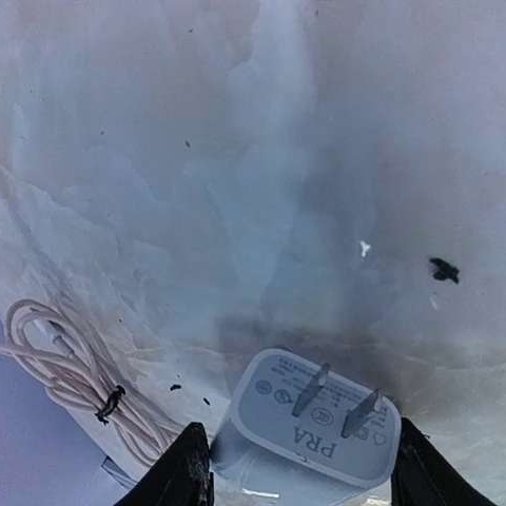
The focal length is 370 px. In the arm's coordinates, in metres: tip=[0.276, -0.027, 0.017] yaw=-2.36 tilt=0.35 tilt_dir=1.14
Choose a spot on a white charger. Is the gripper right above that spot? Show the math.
White charger: at (306, 436)
Spot straight below the gripper: (298, 437)
Error right in the image ≈ 0.006 m
Error up in the image ≈ 0.018 m
Image right, in the arm's axes = (cos(yaw), sin(yaw)) = (cos(-2.36), sin(-2.36)) = (-0.710, -0.704)
Image up, in the arm's axes = (-sin(yaw), cos(yaw)) = (0.704, -0.710)
Move = error right * image right + error up * image up = 0.006 * (-0.710, -0.704) + 0.018 * (0.704, -0.710) = (0.008, -0.017) m
Goal = tip + move = (0.276, -0.027) + (0.008, -0.017) = (0.284, -0.044) m
Length of the move = sqrt(0.008^2 + (-0.017)^2) = 0.019 m
Lined up (within 0.02 m)? 0.019 < 0.02, so yes
